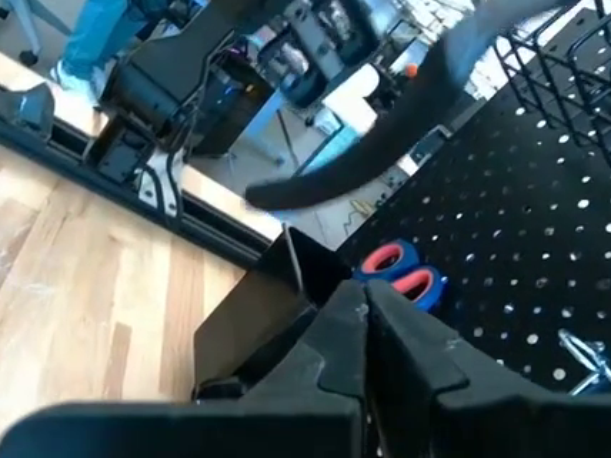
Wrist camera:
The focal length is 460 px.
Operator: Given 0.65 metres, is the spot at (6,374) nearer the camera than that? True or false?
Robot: True.
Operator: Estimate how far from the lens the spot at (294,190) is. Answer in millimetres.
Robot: Approximately 132 millimetres.
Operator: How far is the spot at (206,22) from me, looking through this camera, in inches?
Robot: Approximately 17.7 inches.
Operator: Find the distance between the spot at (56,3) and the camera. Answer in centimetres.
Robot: Approximately 244.0 centimetres.
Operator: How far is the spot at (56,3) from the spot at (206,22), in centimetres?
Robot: Approximately 254.0 centimetres.
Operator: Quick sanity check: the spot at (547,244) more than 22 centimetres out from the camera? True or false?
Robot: True.
